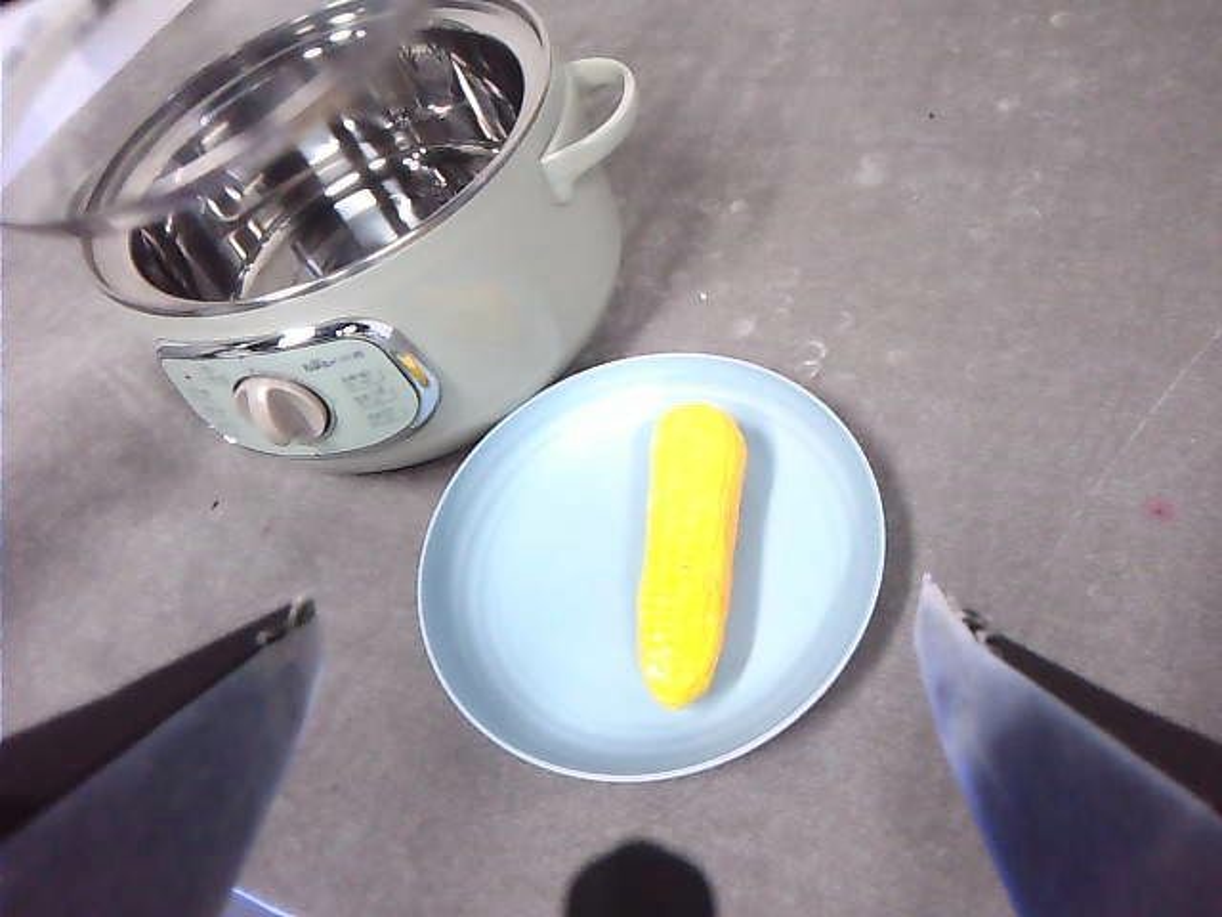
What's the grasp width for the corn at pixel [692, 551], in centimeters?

roughly 3.7 cm

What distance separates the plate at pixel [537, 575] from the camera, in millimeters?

That's 388 mm.

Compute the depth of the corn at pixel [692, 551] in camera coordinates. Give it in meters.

The corn at pixel [692, 551] sits about 0.337 m away.

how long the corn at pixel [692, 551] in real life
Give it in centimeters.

About 12.9 cm, I think.

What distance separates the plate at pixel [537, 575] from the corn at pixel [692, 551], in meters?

About 0.085 m apart.

